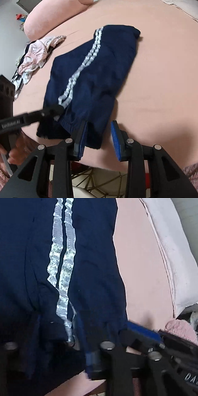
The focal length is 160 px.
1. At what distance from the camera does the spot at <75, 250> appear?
The depth is 14.3 cm.
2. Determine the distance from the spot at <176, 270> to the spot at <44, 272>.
approx 49.6 cm
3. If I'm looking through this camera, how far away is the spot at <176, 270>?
49.7 cm, roughly.
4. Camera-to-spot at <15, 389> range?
I'd estimate 8.9 cm.
